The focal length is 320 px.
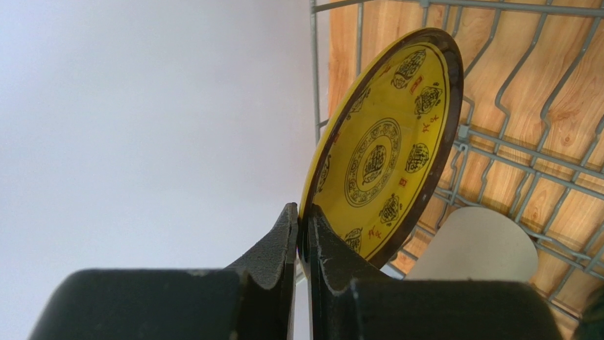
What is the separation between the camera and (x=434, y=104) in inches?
7.54

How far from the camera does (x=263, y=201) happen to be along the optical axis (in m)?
0.43

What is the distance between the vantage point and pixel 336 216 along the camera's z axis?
175 mm

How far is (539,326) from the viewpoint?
3.1cm

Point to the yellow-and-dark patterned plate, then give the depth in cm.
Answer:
[385, 149], 18.6 cm

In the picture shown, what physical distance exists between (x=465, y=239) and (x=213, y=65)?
274mm

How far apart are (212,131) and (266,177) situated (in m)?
0.11

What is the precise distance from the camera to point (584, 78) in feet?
0.69

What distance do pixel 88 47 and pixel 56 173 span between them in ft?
0.33

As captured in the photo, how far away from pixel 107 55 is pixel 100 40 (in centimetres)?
1.1

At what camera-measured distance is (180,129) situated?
0.989ft

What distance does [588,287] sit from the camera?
0.862ft

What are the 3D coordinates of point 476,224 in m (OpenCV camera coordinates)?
(0.158, 0.049, 0.284)

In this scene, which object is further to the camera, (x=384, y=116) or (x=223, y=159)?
(x=223, y=159)

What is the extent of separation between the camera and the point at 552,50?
0.22 m

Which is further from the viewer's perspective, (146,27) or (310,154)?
(310,154)

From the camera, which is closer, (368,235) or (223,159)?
(368,235)

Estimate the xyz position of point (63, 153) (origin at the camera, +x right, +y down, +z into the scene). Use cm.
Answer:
(-18.5, -1.3, 24.7)
